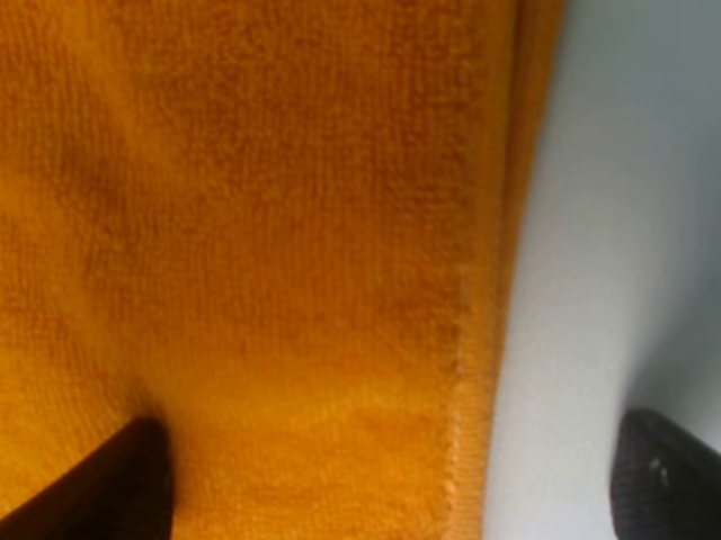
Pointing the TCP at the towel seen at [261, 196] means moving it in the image up.
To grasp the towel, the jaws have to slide left.
